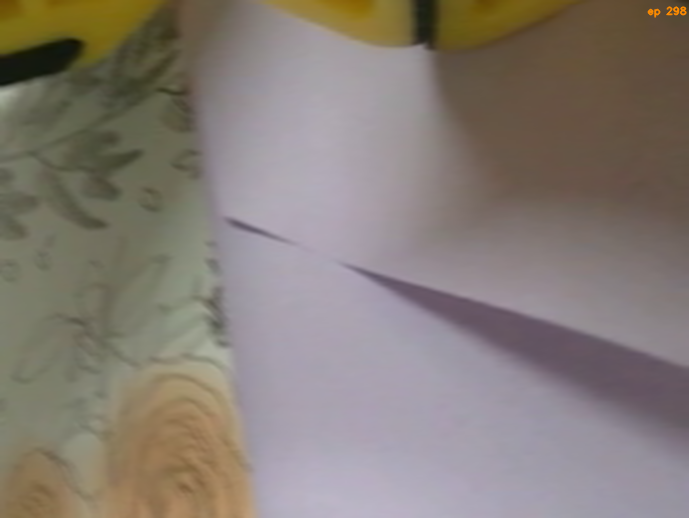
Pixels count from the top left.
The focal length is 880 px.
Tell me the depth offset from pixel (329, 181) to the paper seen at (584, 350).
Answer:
About -30 mm.
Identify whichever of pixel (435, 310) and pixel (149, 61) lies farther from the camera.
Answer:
Pixel (149, 61).
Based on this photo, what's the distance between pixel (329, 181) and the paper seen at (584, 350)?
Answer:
About 41 mm.
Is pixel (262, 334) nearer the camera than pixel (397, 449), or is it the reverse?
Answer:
Pixel (397, 449).
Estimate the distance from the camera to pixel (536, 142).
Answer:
About 83 mm.
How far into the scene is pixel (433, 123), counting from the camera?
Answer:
About 93 mm.
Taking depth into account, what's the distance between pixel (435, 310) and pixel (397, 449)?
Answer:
About 15 mm.
